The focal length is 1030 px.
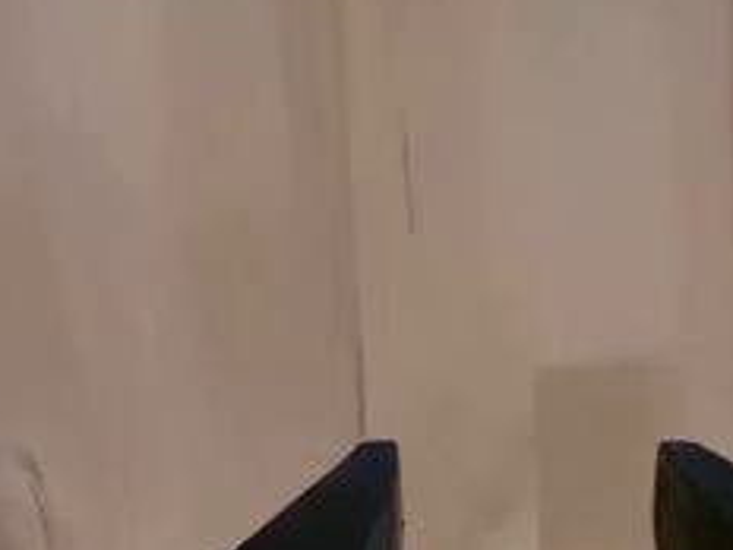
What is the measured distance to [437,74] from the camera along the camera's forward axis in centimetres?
25.5

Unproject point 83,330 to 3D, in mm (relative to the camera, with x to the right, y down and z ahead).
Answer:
(-63, 13, 235)

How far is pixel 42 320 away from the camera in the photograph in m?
0.23

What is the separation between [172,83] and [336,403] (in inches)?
3.32

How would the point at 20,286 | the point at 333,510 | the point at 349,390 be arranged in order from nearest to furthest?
the point at 333,510
the point at 20,286
the point at 349,390

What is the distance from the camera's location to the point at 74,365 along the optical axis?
23.5 centimetres

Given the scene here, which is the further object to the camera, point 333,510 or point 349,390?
point 349,390

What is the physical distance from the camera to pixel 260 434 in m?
0.25

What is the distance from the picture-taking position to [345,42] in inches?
9.78

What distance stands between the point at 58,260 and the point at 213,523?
7.1 centimetres

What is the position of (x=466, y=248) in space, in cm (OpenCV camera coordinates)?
(2.6, -0.7, 25.9)

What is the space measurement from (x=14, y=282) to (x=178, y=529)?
0.07 meters

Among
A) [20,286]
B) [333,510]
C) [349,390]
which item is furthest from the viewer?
[349,390]

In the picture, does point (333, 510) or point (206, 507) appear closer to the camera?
point (333, 510)

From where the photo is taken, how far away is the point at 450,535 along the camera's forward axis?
0.26m

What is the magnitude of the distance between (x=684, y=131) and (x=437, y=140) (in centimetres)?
7.1

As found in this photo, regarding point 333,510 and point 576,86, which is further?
point 576,86

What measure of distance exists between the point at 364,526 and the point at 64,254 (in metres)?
0.17

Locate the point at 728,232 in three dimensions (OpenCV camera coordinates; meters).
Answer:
(0.101, -0.012, 0.279)

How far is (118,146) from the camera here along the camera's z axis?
23.6cm

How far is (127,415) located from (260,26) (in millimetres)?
95

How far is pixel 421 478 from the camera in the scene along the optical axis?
258 millimetres

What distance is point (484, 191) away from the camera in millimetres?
260
